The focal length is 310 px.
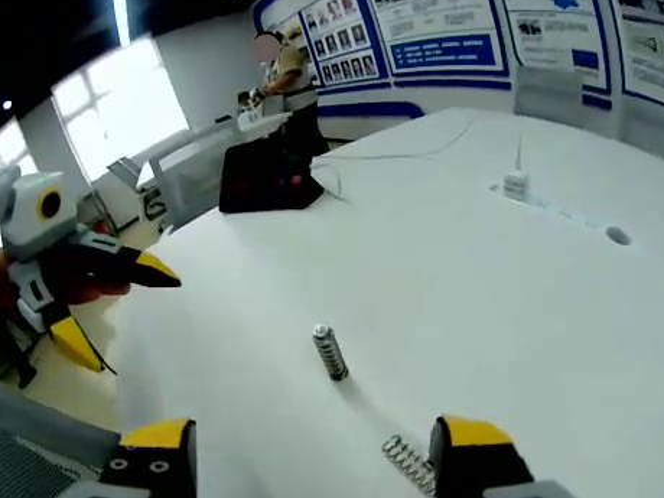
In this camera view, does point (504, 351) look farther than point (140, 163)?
No

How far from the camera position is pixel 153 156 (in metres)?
1.15

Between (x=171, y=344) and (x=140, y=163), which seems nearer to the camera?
(x=171, y=344)

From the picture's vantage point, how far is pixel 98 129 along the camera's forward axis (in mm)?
2994

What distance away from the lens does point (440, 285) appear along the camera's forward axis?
0.948 ft

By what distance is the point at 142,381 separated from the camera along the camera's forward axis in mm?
271

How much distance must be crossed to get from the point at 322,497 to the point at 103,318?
2538 mm

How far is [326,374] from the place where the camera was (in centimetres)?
23.7

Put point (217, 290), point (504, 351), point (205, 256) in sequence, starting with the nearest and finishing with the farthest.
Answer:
1. point (504, 351)
2. point (217, 290)
3. point (205, 256)

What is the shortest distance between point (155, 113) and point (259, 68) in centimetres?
169.2

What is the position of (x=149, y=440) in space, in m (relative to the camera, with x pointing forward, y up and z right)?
(0.065, -0.056, -0.054)

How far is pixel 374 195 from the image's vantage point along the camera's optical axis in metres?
0.49

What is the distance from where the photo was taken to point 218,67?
12.077ft

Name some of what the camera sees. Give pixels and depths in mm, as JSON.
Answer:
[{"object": "loose small metal coil spring", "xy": [406, 461], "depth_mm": 159}, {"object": "spring-wrapped pin", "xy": [329, 350], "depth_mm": 207}]

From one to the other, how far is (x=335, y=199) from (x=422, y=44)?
7.541 feet

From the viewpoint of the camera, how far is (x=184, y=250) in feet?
1.73

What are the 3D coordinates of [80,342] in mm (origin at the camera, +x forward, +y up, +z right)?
(141, -57, -165)

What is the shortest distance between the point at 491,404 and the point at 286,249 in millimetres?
324
